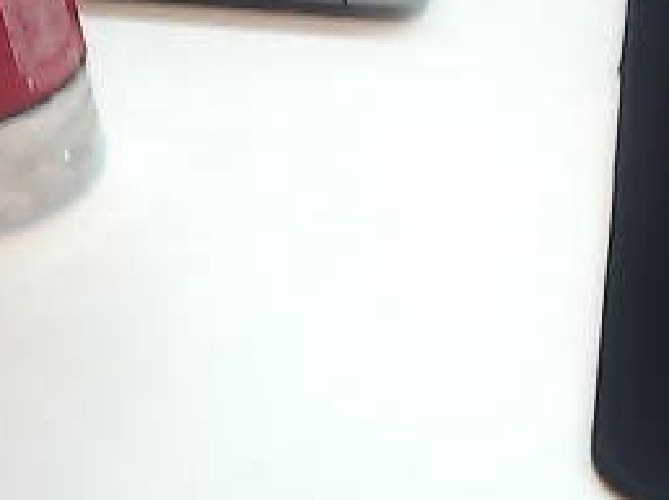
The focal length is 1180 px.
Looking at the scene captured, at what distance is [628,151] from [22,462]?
0.18 m

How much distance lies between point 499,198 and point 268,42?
0.12 metres

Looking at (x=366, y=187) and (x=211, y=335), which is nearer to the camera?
(x=211, y=335)

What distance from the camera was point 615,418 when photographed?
0.876ft

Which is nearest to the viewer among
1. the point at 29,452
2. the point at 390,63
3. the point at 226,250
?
the point at 29,452

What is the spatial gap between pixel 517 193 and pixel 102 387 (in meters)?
0.12

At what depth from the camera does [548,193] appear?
334mm

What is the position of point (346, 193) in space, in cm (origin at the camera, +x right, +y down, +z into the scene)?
(0.3, -1.6, 34.1)

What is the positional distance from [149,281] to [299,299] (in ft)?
0.14

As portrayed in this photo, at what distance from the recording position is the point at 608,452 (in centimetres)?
26.1

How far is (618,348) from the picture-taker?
0.927ft

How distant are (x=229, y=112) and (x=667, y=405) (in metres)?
0.17

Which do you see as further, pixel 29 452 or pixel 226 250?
pixel 226 250

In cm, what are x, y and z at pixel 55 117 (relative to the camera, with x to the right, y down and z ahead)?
(-7.6, -3.6, 32.8)

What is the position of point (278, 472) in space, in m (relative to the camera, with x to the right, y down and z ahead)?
(-0.012, 0.049, 0.268)

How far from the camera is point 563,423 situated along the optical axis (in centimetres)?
27.0

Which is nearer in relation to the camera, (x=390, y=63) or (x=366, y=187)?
(x=366, y=187)

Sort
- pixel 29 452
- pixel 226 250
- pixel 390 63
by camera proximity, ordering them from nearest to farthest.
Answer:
pixel 29 452
pixel 226 250
pixel 390 63

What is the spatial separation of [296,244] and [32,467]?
0.296 feet

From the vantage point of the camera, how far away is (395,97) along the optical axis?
37.6 cm

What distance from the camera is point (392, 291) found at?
0.31 m

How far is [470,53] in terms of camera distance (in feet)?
1.29

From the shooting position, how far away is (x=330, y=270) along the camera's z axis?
0.32 meters
